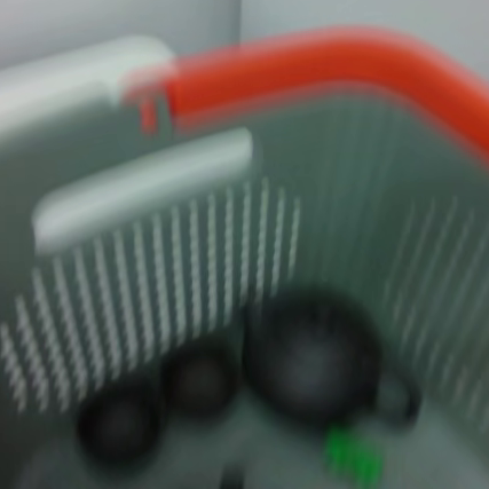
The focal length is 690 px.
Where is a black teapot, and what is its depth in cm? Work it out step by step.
Pixel: (317, 363)
Endpoints: (328, 290), (333, 424)
Size in the image = √((333 − 328)² + (424 − 290)²) = 134 px
Actual size ≈ 7.5 cm
Depth = focal length × actual size / size in the image = 690 × 7.5 / 134 = 38.6 cm
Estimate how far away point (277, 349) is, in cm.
38.6
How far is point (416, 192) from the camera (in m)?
0.35
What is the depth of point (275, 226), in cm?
38.9
